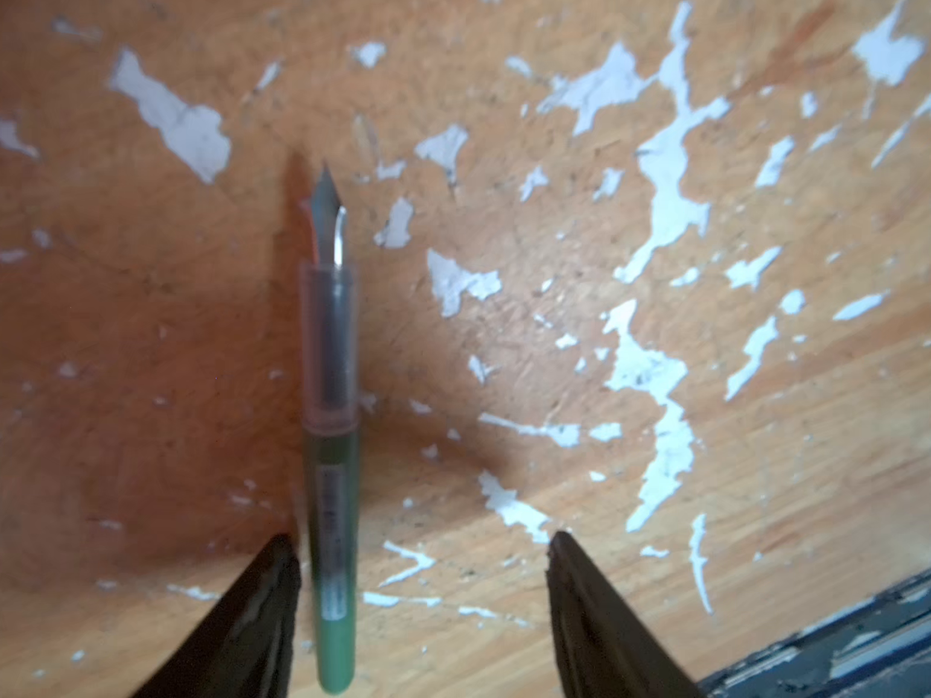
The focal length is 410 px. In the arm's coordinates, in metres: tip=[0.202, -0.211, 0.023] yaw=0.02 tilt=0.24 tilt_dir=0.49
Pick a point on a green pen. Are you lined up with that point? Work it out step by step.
Green pen: at (325, 277)
Going straight down, the gripper lands at: (407, 523)
Offset right in the picture ≈ -0.016 m
Offset up in the picture ≈ 0.062 m
Picture right, in the arm's axes = (cos(yaw), sin(yaw)) = (cos(0.02), sin(0.02)) = (1.000, 0.020)
Picture up, in the arm's axes = (-sin(yaw), cos(yaw)) = (-0.020, 1.000)
Move = offset right × picture right + offset up × picture up = -0.016 × (1.000, 0.020) + 0.062 × (-0.020, 1.000) = (-0.017, 0.062) m
Target = tip + move = (0.202, -0.211) + (-0.017, 0.062) = (0.185, -0.149) m
Distance to move = √((-0.017)² + 0.062²) = 0.064 m
Lined up (within 0.02 m)? 0.064 ≥ 0.02, so no
